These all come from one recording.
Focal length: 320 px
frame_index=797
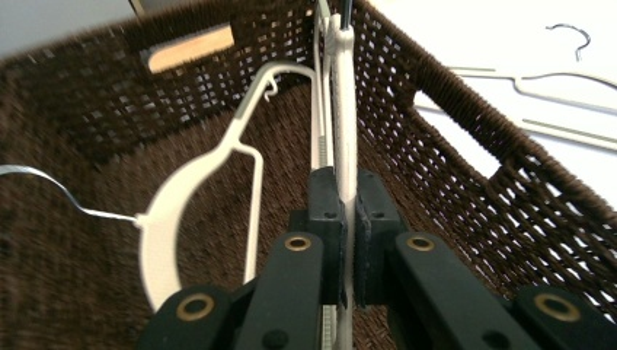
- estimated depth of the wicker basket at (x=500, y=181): 19.4 cm
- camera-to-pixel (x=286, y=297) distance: 5.6 cm
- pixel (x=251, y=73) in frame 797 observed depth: 32.0 cm
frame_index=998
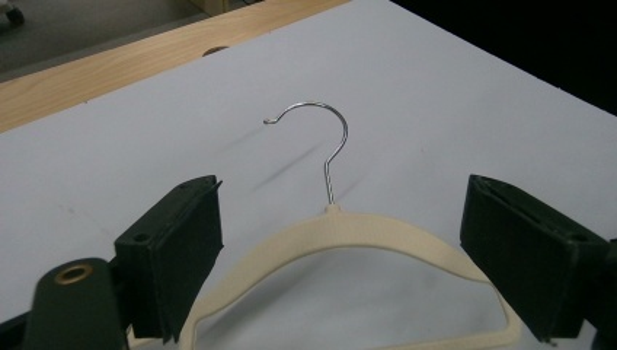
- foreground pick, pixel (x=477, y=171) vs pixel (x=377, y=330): pixel (x=377, y=330)
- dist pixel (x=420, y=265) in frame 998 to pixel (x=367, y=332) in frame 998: 5.7 cm
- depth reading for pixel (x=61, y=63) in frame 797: 22.5 cm
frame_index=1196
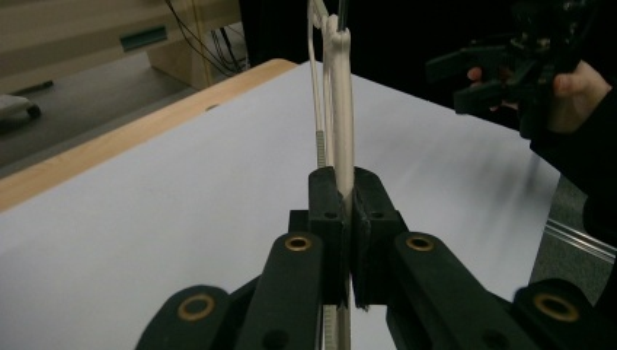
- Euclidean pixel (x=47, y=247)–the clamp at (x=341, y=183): 37.3 cm
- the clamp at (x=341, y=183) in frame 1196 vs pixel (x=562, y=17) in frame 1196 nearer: the clamp at (x=341, y=183) in frame 1196
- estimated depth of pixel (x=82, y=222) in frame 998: 19.7 cm
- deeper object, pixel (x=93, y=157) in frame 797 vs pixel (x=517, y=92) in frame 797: pixel (x=517, y=92) in frame 797
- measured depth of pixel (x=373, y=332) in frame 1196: 27.2 cm
